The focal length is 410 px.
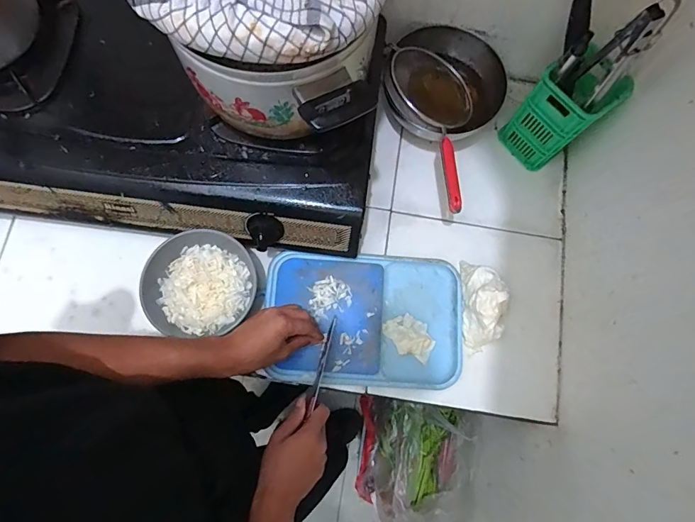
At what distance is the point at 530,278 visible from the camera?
0.671 meters

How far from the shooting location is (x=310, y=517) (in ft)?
4.271

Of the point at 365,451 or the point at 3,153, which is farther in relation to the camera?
the point at 365,451

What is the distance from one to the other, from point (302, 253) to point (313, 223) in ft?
0.235

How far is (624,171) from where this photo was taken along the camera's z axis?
22.39 inches

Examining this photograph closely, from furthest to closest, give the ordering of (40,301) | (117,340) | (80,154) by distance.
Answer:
1. (40,301)
2. (80,154)
3. (117,340)

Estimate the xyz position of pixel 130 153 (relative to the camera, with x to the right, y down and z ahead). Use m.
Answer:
(-0.297, -0.147, 0.557)

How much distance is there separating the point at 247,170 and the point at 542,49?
0.542 meters

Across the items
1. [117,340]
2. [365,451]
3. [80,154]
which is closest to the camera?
[117,340]

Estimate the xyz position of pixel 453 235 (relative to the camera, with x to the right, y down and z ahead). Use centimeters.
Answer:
(17.8, -4.4, 68.4)

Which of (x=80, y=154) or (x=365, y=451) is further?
(x=365, y=451)

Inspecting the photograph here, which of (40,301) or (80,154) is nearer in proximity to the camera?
(80,154)

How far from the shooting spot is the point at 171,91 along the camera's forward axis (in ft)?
1.918

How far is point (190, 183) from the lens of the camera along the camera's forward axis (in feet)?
1.843

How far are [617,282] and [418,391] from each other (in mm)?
315

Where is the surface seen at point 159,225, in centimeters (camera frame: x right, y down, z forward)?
(-28.0, -5.3, 60.5)

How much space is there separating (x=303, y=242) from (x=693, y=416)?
1.616 feet

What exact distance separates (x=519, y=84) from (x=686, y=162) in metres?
0.375

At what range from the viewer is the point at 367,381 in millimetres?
609

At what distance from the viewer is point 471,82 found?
71.9 cm

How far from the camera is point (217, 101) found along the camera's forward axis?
0.475 meters

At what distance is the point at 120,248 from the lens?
0.644 metres

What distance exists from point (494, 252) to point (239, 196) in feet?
1.372
